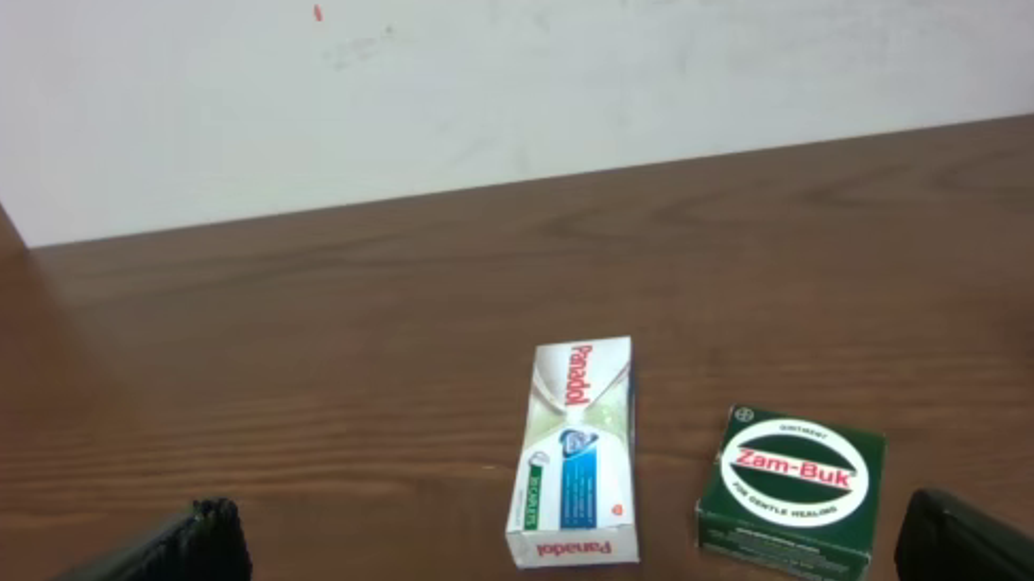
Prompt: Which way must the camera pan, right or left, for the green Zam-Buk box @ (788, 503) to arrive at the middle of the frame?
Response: Right.

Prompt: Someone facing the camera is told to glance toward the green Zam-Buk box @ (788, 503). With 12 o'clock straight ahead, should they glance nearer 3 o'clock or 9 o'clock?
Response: 9 o'clock.

